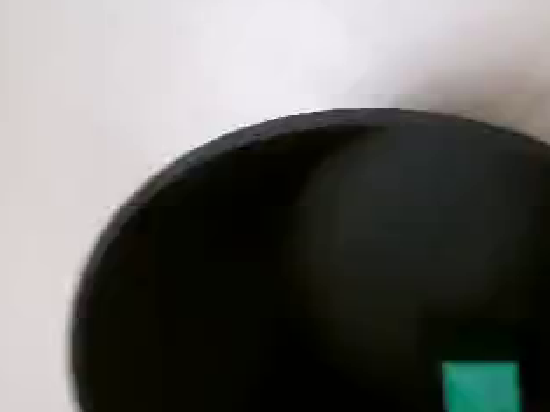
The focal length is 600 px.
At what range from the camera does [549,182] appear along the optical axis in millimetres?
194

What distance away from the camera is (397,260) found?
0.710 ft

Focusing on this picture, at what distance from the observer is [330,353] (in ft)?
0.77

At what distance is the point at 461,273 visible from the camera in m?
0.21

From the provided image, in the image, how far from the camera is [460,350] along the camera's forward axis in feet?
0.71

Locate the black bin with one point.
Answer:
(196,367)

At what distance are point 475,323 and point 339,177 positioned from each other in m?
0.07

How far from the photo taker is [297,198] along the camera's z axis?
22.0 cm

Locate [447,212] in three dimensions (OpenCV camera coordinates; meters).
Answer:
(0.058, 0.002, 0.207)

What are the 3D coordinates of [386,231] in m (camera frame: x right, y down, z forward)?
(0.039, 0.009, 0.215)

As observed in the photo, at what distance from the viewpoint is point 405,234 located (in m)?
0.21

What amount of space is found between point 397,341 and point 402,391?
2.2 cm

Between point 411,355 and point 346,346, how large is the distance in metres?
0.03

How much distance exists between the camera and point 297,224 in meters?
0.22
